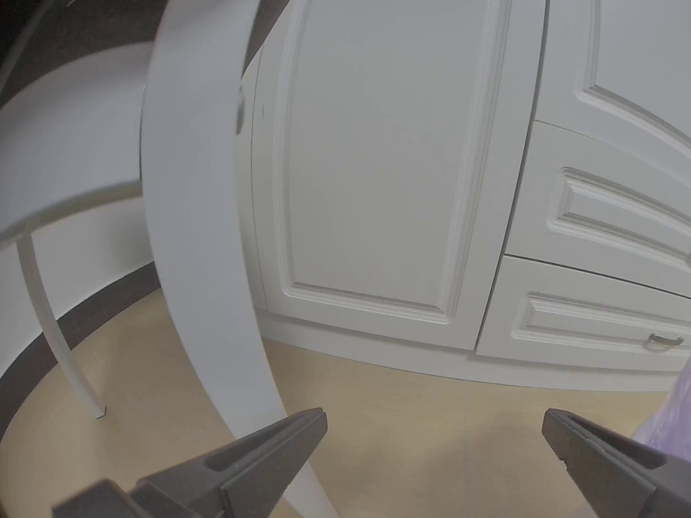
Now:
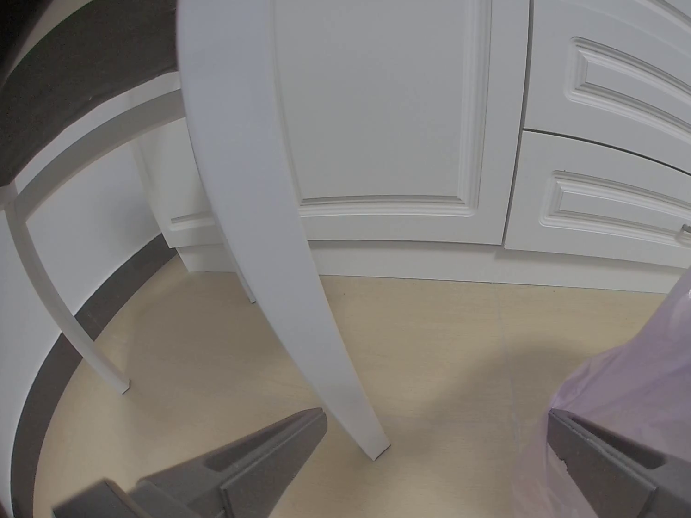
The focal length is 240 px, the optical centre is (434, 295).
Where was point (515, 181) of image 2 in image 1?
[491, 299]
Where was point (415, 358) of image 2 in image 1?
[380, 451]
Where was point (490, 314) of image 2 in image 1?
[455, 413]
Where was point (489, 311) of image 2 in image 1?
[455, 410]
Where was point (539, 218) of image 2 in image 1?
[510, 331]
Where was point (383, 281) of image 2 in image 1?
[360, 366]
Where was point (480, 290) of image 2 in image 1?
[450, 387]
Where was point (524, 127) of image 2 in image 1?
[504, 252]
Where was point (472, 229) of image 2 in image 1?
[447, 334]
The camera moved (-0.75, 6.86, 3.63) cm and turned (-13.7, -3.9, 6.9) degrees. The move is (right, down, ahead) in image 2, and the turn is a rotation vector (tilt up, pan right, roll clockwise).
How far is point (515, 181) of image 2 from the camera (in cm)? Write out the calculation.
Same point in image 1: (491, 299)
Lens distortion: too large to triangulate
Depth ≈ 31.1 cm
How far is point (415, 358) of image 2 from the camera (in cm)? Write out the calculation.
Same point in image 1: (380, 451)
Lens distortion: too large to triangulate
Depth ≈ 31.9 cm
